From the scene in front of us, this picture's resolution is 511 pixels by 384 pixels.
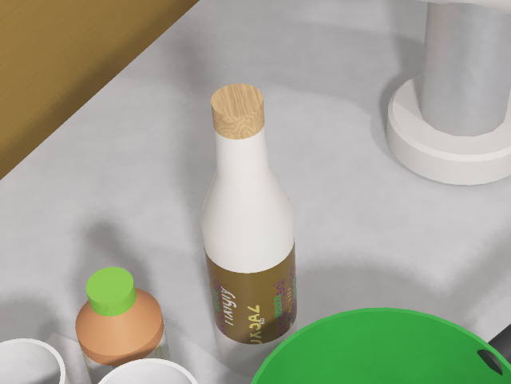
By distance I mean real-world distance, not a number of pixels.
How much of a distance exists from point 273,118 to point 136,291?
12.68 inches

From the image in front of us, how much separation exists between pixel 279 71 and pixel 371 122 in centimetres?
12.0

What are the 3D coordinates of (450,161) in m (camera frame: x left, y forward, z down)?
(-0.164, 0.773, -0.026)

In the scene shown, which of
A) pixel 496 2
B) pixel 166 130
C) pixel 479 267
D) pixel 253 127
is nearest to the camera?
pixel 253 127

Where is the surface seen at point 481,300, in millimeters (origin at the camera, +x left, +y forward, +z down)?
(-173, 703, 83)

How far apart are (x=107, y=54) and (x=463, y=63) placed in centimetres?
57.5

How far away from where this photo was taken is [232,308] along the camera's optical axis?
2.011 ft

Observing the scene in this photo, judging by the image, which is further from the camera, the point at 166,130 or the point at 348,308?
the point at 166,130

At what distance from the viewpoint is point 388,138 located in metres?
0.829

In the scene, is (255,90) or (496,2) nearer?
(255,90)

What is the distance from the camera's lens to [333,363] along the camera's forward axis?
1.993ft

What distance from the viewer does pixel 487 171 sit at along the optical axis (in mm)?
779

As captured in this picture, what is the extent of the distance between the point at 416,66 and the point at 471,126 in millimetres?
158

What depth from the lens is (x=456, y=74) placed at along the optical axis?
746 mm

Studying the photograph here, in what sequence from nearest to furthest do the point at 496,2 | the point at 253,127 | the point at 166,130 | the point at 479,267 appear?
the point at 253,127, the point at 496,2, the point at 479,267, the point at 166,130

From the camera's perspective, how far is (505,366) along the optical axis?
21.45 inches

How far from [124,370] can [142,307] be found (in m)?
0.043

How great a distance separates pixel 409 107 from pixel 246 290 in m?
0.299

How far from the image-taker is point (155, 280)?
0.735m

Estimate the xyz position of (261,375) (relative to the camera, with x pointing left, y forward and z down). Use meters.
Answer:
(-0.004, 0.551, 0.110)

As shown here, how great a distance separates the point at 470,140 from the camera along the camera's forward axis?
0.783m

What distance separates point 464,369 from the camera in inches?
22.99
